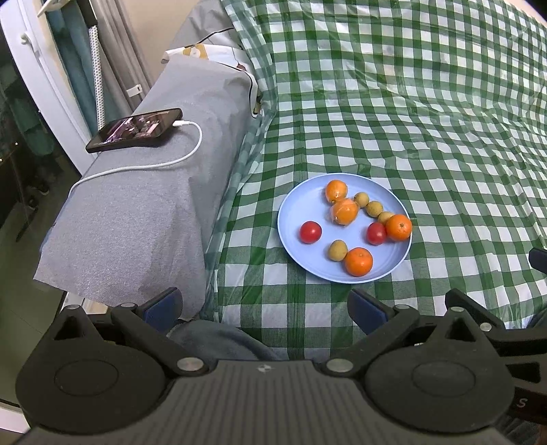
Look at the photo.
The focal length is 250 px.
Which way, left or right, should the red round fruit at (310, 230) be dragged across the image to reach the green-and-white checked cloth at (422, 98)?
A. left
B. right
B
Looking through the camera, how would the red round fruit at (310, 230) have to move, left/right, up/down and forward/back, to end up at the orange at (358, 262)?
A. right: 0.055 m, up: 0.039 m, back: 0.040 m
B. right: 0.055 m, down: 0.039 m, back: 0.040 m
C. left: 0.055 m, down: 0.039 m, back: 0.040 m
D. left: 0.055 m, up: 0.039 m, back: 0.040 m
B
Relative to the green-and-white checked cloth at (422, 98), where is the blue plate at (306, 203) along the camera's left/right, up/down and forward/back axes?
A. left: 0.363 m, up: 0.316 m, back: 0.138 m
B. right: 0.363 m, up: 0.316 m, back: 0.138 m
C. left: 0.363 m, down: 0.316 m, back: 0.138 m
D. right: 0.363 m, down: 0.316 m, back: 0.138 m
C
